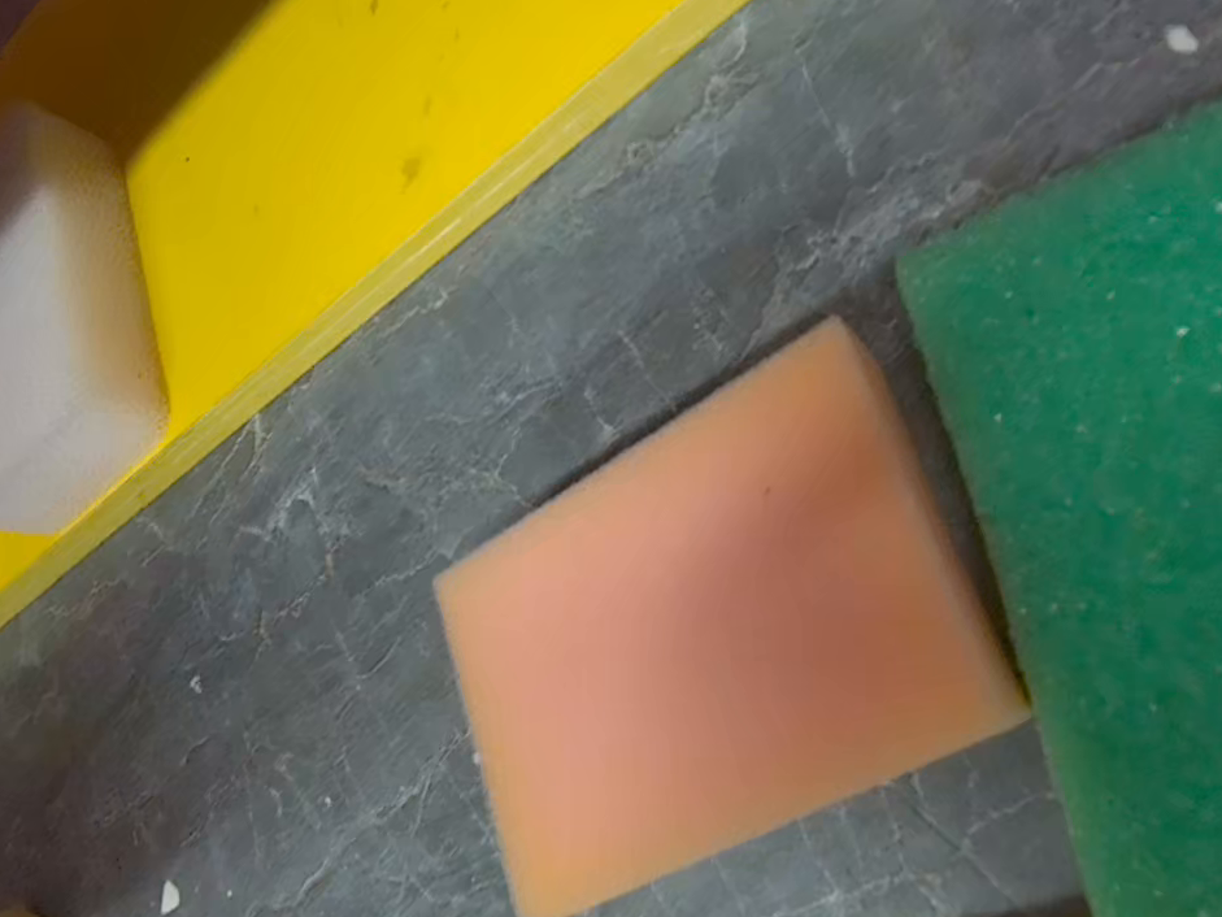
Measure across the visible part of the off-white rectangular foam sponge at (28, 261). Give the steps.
True span: about 12.2 cm
Edges: (4, 116), (71, 522)
Apparent span = sqrt((71 - 4)^2 + (522 - 116)^2) = 411 px
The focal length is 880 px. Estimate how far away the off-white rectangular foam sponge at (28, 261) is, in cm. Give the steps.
Distance from the camera = focal length * true span / apparent span = 880 * 12.2 / 411 = 26.1 cm
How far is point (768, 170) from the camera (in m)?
0.19
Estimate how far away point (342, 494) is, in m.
0.24
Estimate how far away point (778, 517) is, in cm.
15.3
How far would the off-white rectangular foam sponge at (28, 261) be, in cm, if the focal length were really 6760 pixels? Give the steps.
Distance from the camera = focal length * true span / apparent span = 6760 * 12.2 / 411 = 200.7 cm
